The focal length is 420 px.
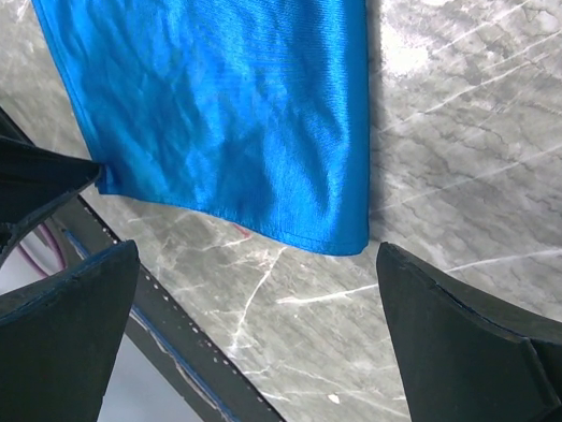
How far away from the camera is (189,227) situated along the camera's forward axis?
12.20 inches

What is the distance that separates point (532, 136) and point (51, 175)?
0.29 meters

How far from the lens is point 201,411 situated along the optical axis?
1.394 ft

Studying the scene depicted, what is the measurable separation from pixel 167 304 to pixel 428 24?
31.2cm

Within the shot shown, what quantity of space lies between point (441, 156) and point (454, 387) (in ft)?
0.38

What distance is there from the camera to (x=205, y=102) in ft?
0.79

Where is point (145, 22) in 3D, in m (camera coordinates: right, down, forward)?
(-0.079, -0.110, 0.241)

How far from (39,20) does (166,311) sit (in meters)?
0.26

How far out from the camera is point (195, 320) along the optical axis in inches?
14.41

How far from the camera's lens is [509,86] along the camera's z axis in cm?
15.6

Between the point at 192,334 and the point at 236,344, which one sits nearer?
the point at 236,344

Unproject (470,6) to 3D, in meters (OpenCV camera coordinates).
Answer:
(0.069, -0.074, 0.152)

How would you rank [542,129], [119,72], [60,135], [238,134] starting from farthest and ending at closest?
[60,135] → [119,72] → [238,134] → [542,129]

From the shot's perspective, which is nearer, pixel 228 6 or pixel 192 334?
pixel 228 6

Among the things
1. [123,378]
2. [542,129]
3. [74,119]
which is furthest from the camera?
[123,378]

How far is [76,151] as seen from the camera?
357 millimetres

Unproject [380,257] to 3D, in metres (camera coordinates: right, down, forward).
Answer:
(0.035, 0.016, 0.149)

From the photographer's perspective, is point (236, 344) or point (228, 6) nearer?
point (228, 6)

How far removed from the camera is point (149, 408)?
1.696 ft

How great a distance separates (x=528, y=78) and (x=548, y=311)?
0.10m

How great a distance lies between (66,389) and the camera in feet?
0.32

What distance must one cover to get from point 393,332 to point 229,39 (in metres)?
0.16

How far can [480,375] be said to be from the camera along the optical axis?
7.8cm
